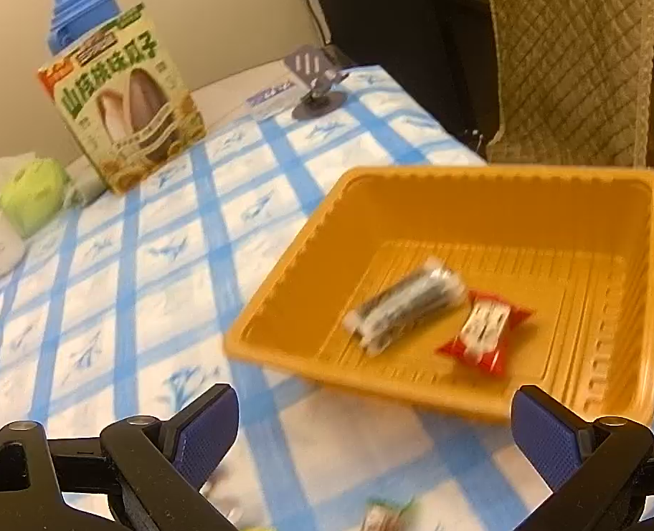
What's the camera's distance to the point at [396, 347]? 394 mm.
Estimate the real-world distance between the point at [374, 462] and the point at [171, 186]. 566 mm.
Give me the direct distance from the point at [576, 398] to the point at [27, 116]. 1580 mm.
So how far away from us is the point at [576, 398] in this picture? 308 mm.
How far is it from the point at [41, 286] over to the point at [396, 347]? 552 mm.
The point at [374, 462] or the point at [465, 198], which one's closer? The point at [374, 462].
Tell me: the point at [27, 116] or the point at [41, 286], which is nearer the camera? The point at [41, 286].
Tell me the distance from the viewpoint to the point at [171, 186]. 769 mm.
